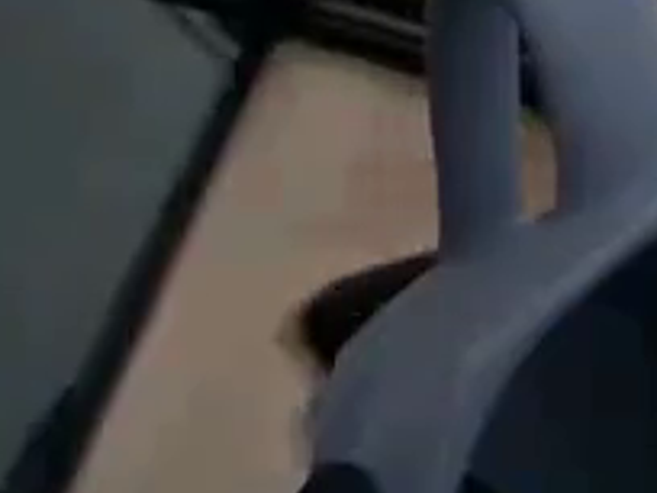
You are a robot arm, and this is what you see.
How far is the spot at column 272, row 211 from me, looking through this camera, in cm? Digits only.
63.9

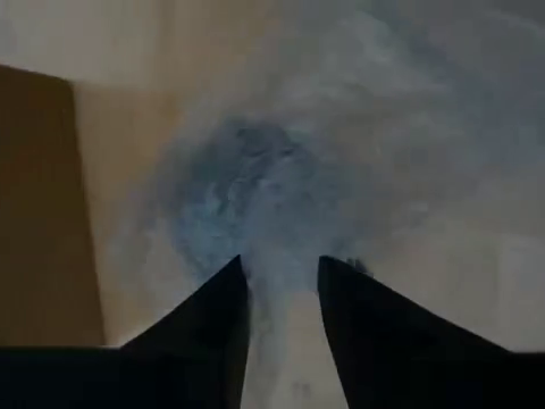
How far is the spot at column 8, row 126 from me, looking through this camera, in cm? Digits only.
24.8

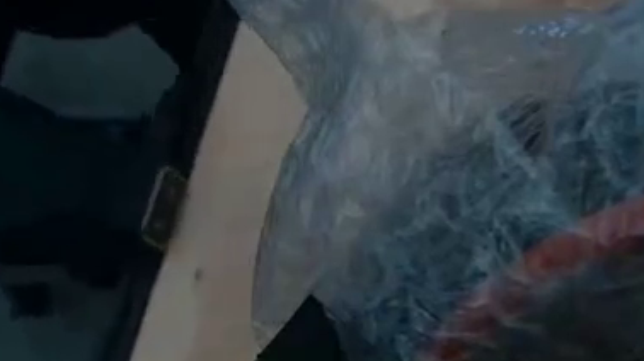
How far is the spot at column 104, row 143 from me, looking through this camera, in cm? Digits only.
30.6

